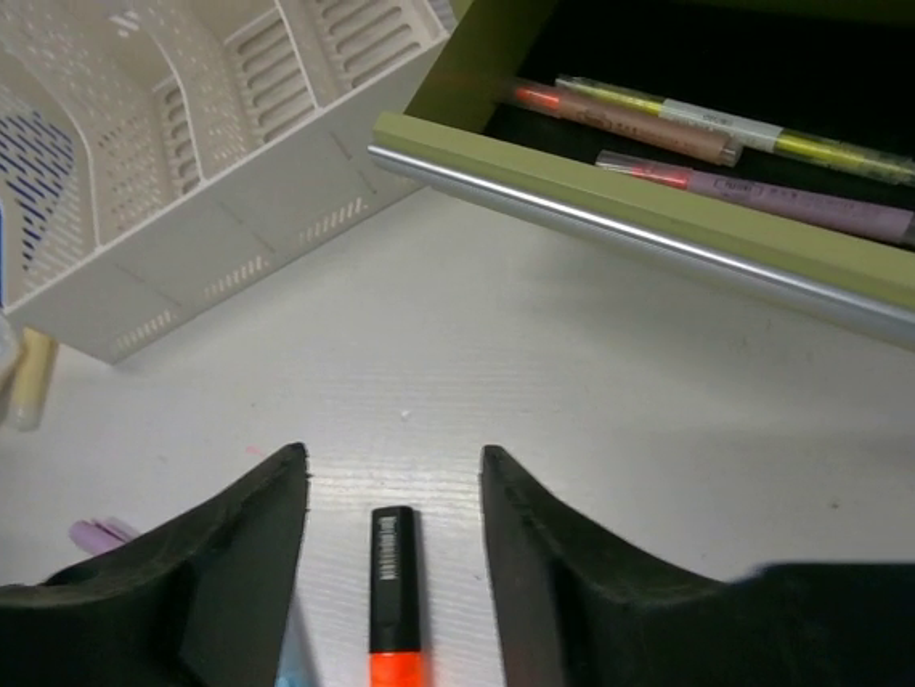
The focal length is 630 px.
Q1. How deep is the yellow highlighter at pixel (x=766, y=137) relative to the fingertips, in the gripper's pointing direction, in centimeters? A rough figure will do.
A1. about 15 cm

Q2. What direction, left or right, puts the gripper in line with the yellow highlighter at pixel (x=766, y=137)?
A2. right

Q3. Determine the left-right offset of the olive-green drawer box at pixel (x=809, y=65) from the fingertips. [centimeters] A rough figure will do.
A3. right 16 cm

Q4. What's the approach-axis offset to the olive-green drawer box from the fingertips, in centimeters? A rough figure will do.
A4. about 18 cm

